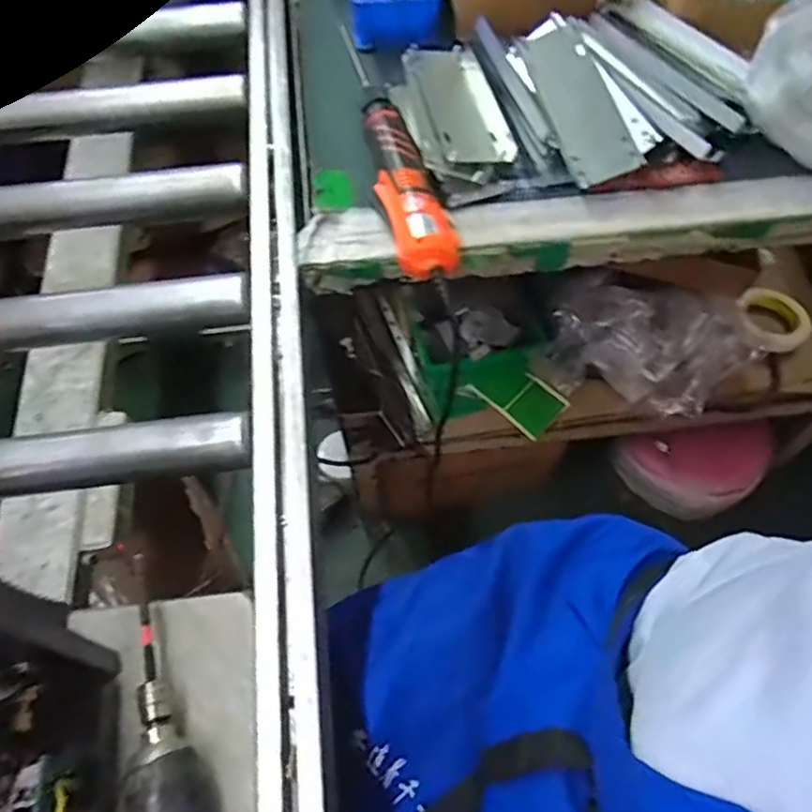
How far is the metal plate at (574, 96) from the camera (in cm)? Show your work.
Opposite edges: (537, 28), (614, 178)
Real size across the line of sight ≈ 15.8 cm
Apparent size = √((614 − 537)² + (178 − 28)²) = 169 px
Focal length ≈ 630 px
Distance = focal length × real size / apparent size = 630 × 15.8 / 169 = 58.9 cm
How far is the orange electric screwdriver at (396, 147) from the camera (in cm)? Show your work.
Opposite edges: (342, 25), (436, 278)
Real size across the line of sight ≈ 24.8 cm
Apparent size = √((436 − 342)² + (278 − 25)²) = 270 px
Distance = focal length × real size / apparent size = 630 × 24.8 / 270 = 57.9 cm
